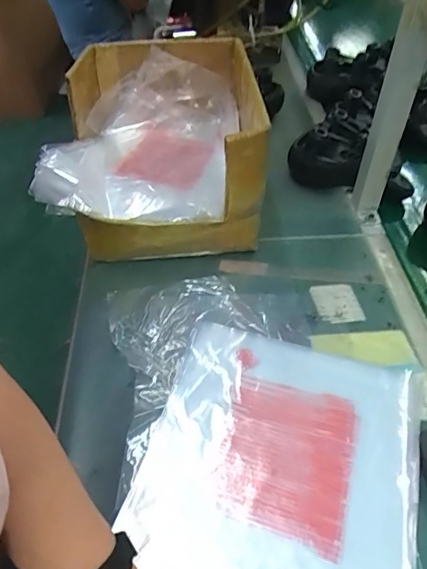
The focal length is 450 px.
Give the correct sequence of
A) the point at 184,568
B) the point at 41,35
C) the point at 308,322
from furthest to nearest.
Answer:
the point at 41,35
the point at 308,322
the point at 184,568

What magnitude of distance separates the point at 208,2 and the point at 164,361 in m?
0.973

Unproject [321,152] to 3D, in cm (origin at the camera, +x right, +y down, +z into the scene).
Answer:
(21.0, -25.6, 87.3)

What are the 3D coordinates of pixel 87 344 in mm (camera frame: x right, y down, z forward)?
(-181, 87, 644)

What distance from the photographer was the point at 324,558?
18.82 inches

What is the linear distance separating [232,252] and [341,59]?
1.963 ft

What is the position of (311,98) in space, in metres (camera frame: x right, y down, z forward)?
(0.241, -0.457, 1.103)

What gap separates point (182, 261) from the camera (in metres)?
0.773

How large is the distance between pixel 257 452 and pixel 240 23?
116.4cm

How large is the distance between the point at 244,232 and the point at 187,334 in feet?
0.639

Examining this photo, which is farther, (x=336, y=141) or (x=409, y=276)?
(x=336, y=141)

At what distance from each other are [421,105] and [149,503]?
0.986 metres

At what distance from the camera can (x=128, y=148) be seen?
916 mm

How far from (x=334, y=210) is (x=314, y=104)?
0.360 m

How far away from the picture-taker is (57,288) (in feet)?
5.969

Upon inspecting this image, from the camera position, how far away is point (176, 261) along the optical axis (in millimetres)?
771

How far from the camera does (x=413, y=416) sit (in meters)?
0.590

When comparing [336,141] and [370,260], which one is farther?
[336,141]

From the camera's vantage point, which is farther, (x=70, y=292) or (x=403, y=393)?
(x=70, y=292)

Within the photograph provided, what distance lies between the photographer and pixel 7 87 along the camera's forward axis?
6.164 ft

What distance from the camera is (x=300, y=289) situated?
2.425 feet

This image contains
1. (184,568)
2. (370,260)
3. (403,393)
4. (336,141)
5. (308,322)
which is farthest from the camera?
(336,141)

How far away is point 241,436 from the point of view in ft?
1.855
